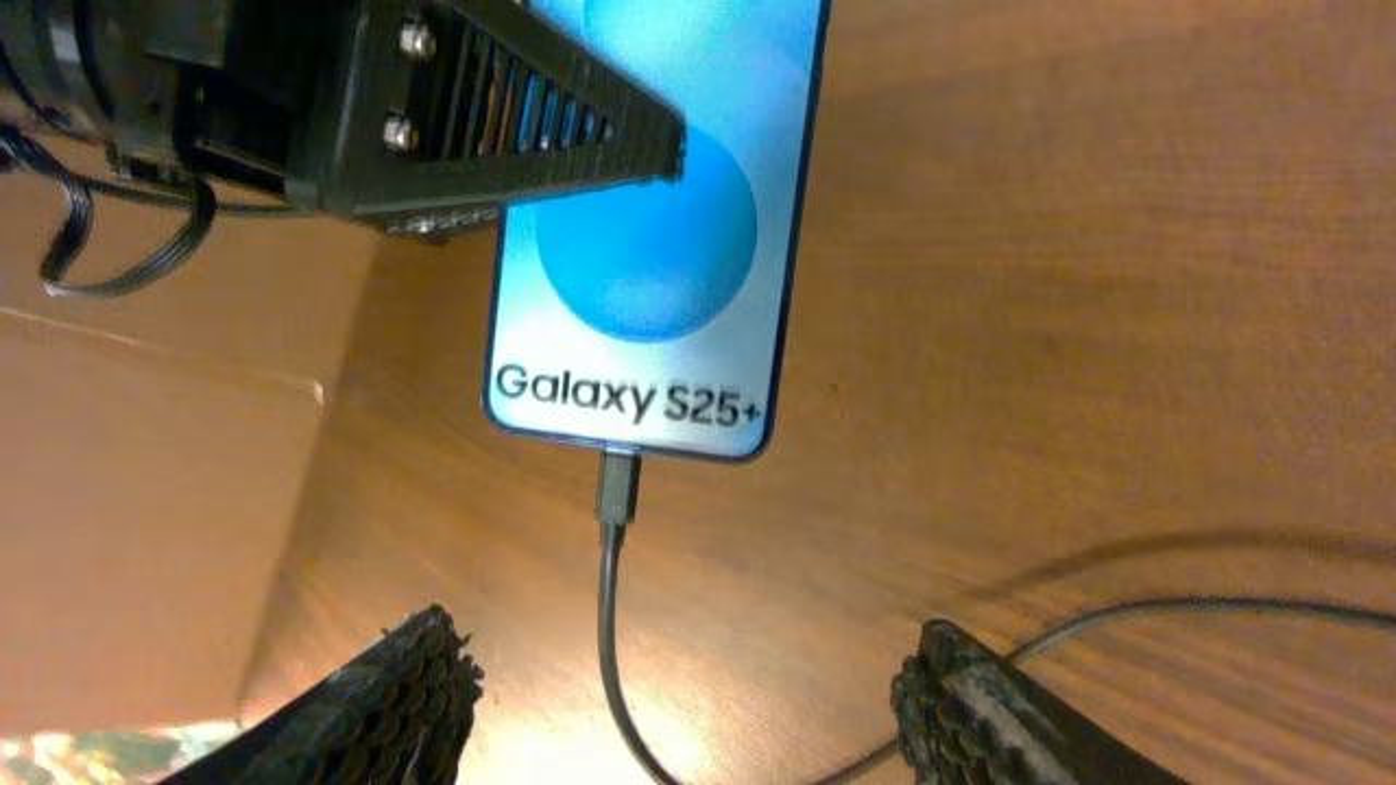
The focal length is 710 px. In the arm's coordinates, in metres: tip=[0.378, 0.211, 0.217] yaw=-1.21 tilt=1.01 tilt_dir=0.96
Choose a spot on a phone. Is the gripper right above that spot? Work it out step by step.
Phone: at (646, 269)
Spot straight below the gripper: (1112, 646)
Error right in the picture ≈ -0.044 m
Error up in the picture ≈ 0.087 m
Picture right, in the arm's axes = (cos(yaw), sin(yaw)) = (cos(-1.21), sin(-1.21)) = (0.353, -0.936)
Picture up, in the arm's axes = (-sin(yaw), cos(yaw)) = (0.936, 0.353)
Move = error right · picture right + error up · picture up = -0.044 · (0.353, -0.936) + 0.087 · (0.936, 0.353) = (0.066, 0.072) m
New position = tip + move = (0.378, 0.211) + (0.066, 0.072) = (0.444, 0.283) m
Distance to move = √(0.066² + 0.072²) = 0.098 m
Lined up (within 0.02 m)? 0.098 ≥ 0.02, so no
